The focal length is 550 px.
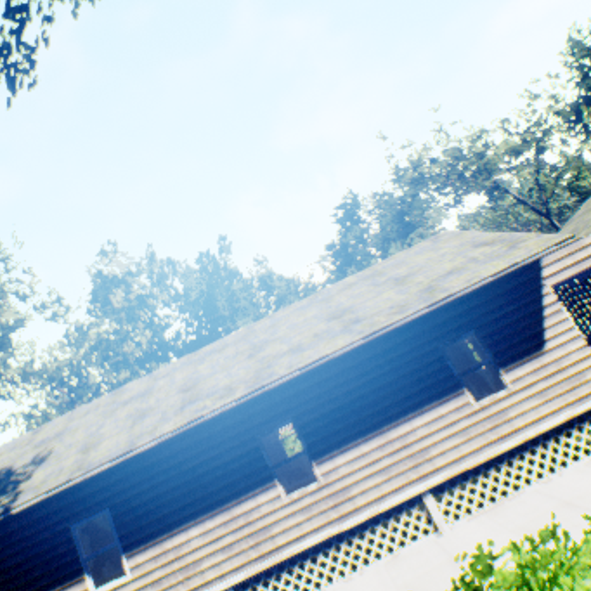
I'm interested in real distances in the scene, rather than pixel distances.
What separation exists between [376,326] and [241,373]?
3.70 metres

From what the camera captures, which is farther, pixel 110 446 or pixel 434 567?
pixel 110 446

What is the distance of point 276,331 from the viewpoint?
56.9ft

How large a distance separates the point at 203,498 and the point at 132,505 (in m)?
1.75

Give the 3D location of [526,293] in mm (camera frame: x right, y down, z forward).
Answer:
(5578, -190, 15051)

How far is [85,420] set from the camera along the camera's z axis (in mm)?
17224

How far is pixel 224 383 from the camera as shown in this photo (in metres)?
14.6

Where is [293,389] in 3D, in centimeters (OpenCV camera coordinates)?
(-17, 223, 1453)

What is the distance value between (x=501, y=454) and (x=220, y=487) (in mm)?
6589

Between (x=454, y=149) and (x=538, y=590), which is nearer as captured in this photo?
(x=538, y=590)

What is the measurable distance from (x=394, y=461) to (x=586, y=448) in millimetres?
4323

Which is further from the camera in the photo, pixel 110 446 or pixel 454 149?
pixel 454 149

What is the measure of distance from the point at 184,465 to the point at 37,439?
6.51m

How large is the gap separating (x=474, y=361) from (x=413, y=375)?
900cm

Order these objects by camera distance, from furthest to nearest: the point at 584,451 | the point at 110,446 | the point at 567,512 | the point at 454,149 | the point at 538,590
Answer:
1. the point at 454,149
2. the point at 584,451
3. the point at 110,446
4. the point at 567,512
5. the point at 538,590

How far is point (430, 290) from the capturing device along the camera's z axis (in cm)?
1460

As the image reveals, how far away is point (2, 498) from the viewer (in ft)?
44.4

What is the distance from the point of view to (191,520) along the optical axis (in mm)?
13969

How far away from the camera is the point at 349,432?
14393 millimetres

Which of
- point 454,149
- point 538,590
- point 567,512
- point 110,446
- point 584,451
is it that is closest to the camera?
point 538,590

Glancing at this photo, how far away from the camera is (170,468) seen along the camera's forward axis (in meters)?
14.1

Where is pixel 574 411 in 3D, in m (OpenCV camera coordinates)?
(6.21, 2.49, 14.49)

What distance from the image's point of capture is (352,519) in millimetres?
13979
